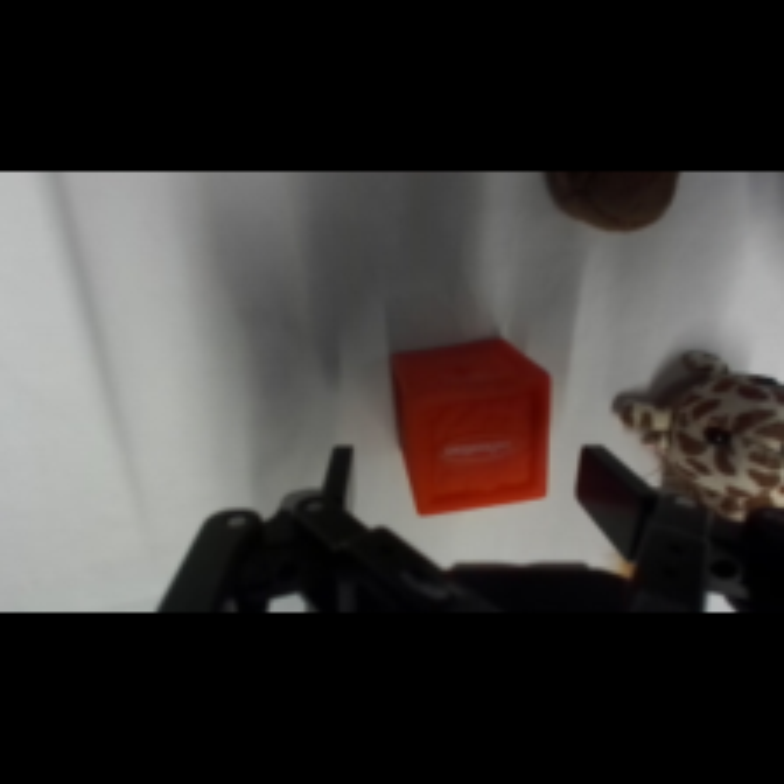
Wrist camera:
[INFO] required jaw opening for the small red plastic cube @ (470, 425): 5.5 cm.
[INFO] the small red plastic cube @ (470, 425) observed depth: 15.8 cm.
